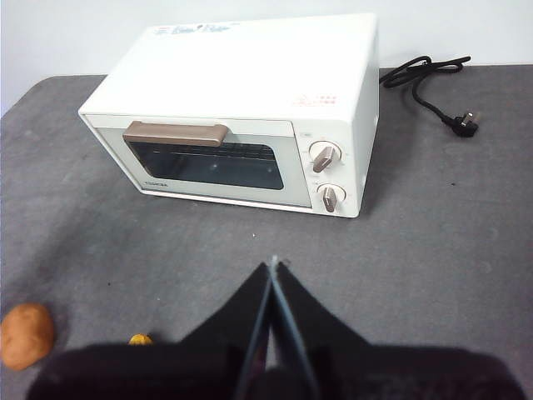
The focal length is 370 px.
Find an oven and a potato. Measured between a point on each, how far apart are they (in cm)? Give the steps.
Oven: pixel (241, 108), depth: about 42.0 cm
Potato: pixel (27, 333), depth: about 47.8 cm
Difference in the image plane: about 38.9 cm
Depth difference = 47.8 - 42.0 = 5.8 cm
Distance = sqrt(difference in the image plane^2 + depth difference^2) = sqrt(38.9^2 + 5.8^2) = 39.3 cm
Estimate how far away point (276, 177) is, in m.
0.502
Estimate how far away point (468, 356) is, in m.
0.057
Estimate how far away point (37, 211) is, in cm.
69.0
